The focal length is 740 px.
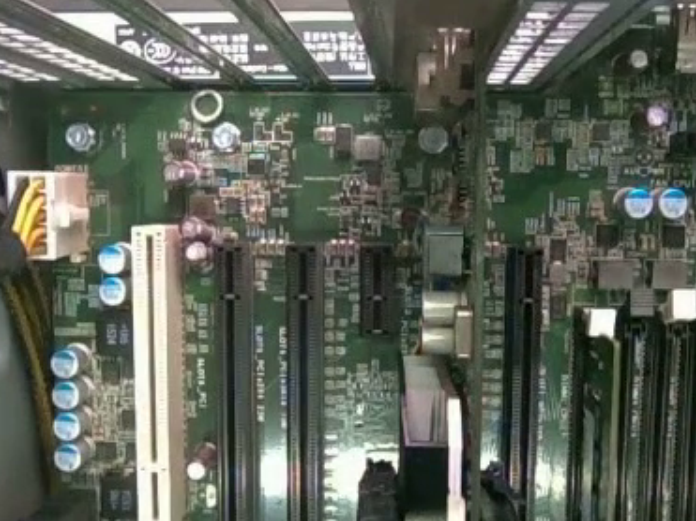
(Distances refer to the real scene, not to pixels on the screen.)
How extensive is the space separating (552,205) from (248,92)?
0.09 m

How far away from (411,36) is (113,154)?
106 millimetres

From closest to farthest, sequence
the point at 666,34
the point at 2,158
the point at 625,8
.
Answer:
the point at 625,8
the point at 666,34
the point at 2,158

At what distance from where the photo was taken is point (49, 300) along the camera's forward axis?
0.717 ft

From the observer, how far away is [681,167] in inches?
7.88

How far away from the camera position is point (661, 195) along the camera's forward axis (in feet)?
0.64

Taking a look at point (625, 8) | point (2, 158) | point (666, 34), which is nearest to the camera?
point (625, 8)

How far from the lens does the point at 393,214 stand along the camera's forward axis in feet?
0.69

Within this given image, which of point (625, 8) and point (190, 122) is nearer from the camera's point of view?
point (625, 8)

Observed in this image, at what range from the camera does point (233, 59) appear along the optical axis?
172 millimetres

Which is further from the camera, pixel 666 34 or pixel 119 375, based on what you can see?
pixel 119 375

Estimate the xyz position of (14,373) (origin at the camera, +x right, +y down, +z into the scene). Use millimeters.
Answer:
(-94, 32, 213)

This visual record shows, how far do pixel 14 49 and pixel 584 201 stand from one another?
14.6cm

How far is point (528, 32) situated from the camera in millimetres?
133

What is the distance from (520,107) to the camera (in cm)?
20.4

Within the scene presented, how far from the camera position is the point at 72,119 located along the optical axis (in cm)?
21.5

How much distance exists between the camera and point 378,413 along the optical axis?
0.21 meters

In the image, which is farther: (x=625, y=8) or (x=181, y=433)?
(x=181, y=433)

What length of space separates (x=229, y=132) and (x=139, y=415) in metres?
0.08

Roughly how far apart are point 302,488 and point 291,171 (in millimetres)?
92

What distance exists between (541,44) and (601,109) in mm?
68

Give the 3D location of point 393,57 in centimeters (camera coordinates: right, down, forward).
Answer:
(1.0, -4.6, 16.6)

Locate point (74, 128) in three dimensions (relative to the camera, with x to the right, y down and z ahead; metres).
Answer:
(-0.078, -0.038, 0.215)
